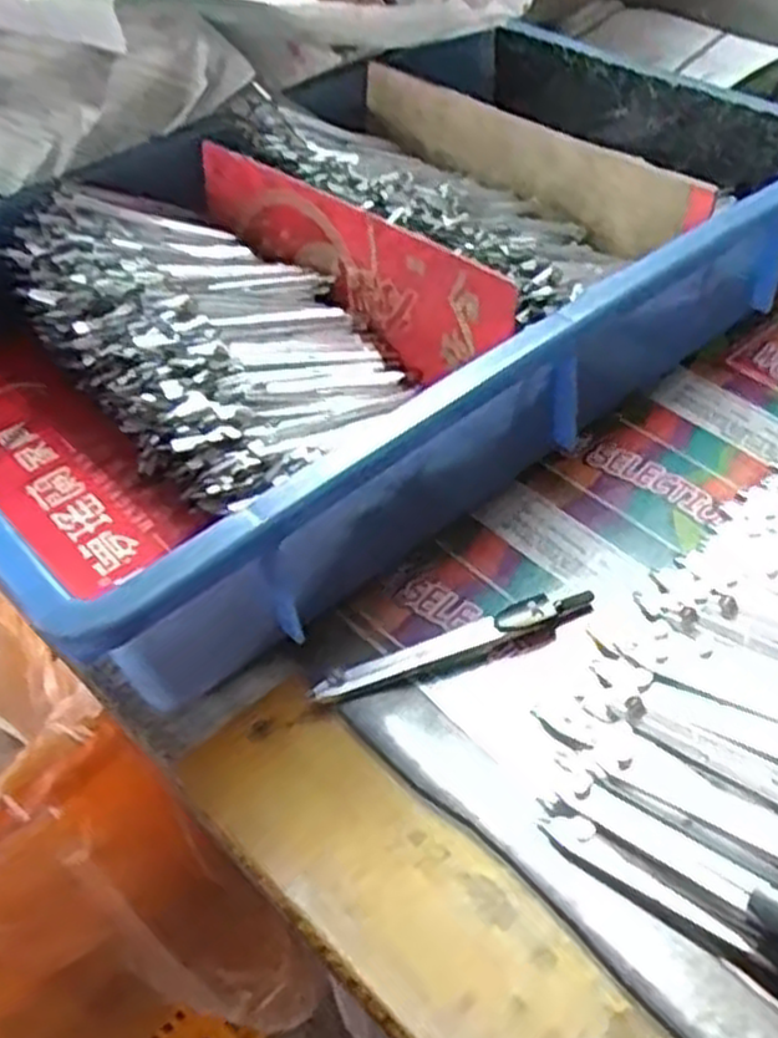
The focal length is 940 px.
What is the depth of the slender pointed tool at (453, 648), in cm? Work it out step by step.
Opposite edges: (313, 702), (593, 594)
Real size parallel to the image plane ≈ 11.4 cm
Size in the image = √((593 − 313)² + (702 − 594)²) = 300 px
Distance from the camera = focal length × real size / size in the image = 940 × 11.4 / 300 = 35.7 cm
